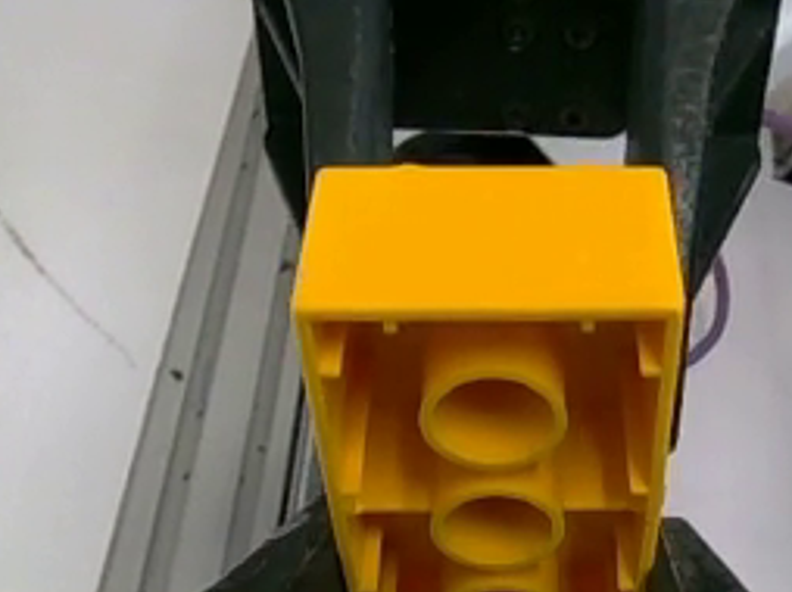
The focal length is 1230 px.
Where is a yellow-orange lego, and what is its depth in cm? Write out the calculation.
Location: (484, 310)
Edges: (316, 434), (668, 434)
Apparent size = 668 − 316 = 352 px
True size ≈ 3.1 cm
Distance = focal length × true size / apparent size = 1230 × 3.1 / 352 = 10.8 cm
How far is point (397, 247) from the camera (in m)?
0.10
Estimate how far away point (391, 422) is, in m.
0.11
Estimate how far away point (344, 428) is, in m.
0.11
